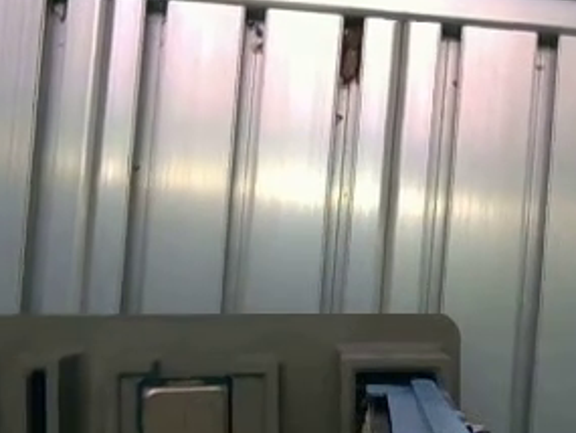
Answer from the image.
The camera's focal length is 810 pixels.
From this vantage point, how far off is the spot at pixel (146,63)?
A: 0.16 metres B: 0.34 metres
B: 0.34 metres

Report the point-to-point distance between the spot at pixel (146,63) and the spot at pixel (296,156).
A: 0.07 metres B: 0.10 metres
A: 0.07 metres

How far away does the spot at pixel (312,239) sit from the point where this was shot?
A: 0.67 metres B: 0.47 metres C: 0.96 metres D: 0.33 metres
D: 0.33 metres

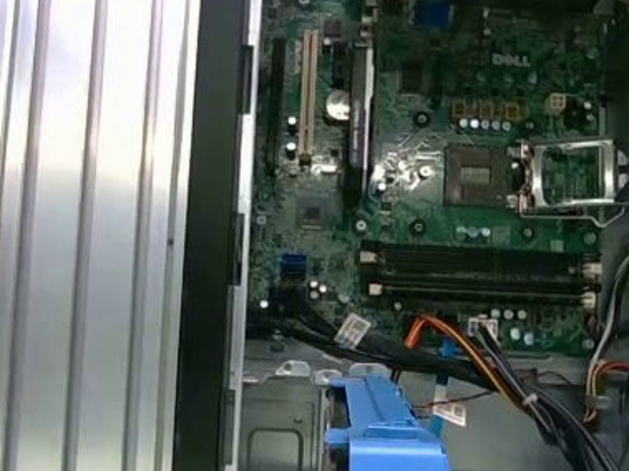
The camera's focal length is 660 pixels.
From this vantage point, how far off is the spot at pixel (40,80)?
A: 0.10 metres B: 0.48 metres C: 0.22 metres
B: 0.48 metres

Report the point-to-point distance between the spot at pixel (50,425) and the spot at pixel (394,448).
A: 0.18 metres B: 0.38 metres
B: 0.38 metres

How far away does the spot at pixel (93,188) sit from the point where this was shot?
A: 0.47 metres B: 0.32 metres C: 0.22 metres
A: 0.47 metres

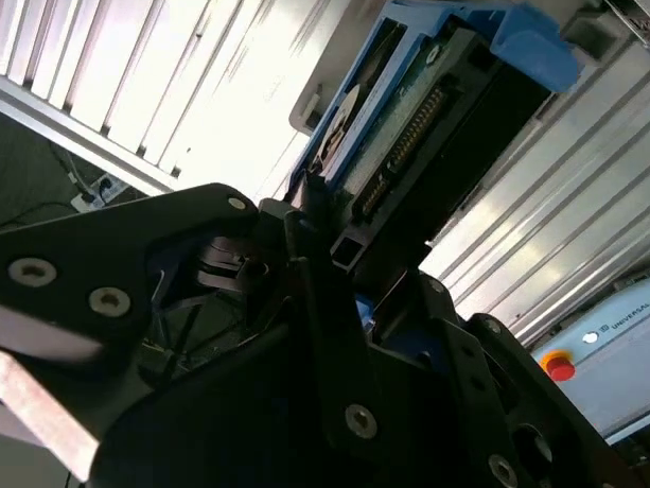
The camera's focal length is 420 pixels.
From this vantage point, how far off is the spot at pixel (482,232)?
A: 0.66 metres B: 0.47 metres
B: 0.47 metres

Report the point-to-point distance between the spot at pixel (550,162) and the spot at pixel (278,49).
A: 0.29 metres B: 0.41 metres
A: 0.29 metres

How far away does the spot at pixel (484,119) sit from the point where this was shot?
A: 0.23 metres B: 0.10 metres
B: 0.10 metres

